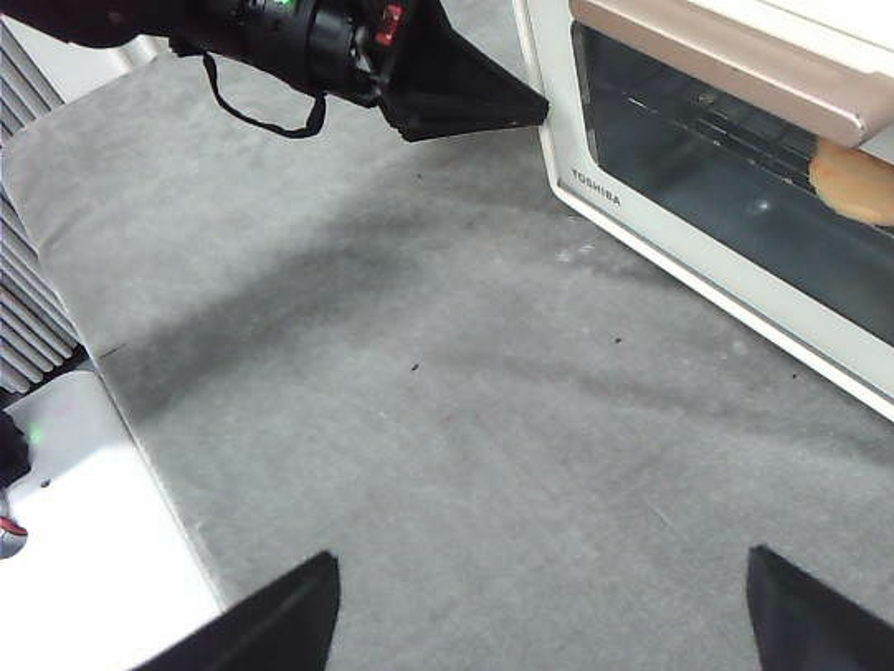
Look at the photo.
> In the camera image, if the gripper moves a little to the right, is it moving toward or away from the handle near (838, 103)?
toward
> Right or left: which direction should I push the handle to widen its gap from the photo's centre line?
right
